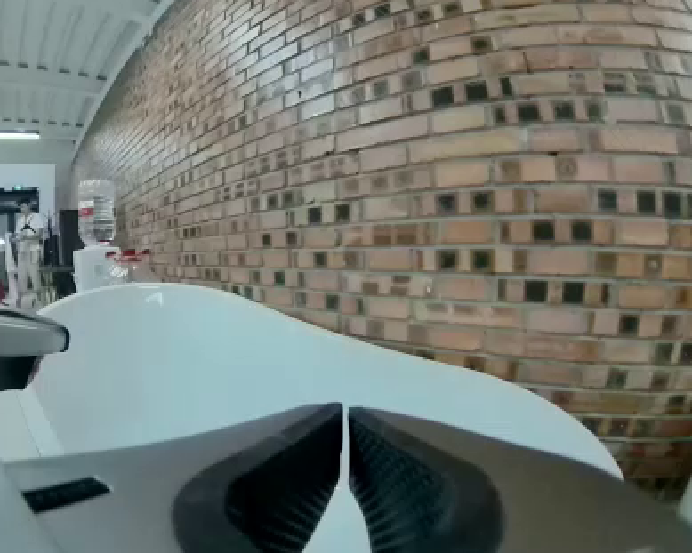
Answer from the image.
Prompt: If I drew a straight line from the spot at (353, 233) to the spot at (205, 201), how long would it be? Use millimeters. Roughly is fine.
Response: Best guess: 683 millimetres.

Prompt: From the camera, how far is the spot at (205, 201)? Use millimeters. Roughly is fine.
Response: Estimated at 977 millimetres.

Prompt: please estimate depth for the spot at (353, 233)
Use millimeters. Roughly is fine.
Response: That's 662 millimetres.

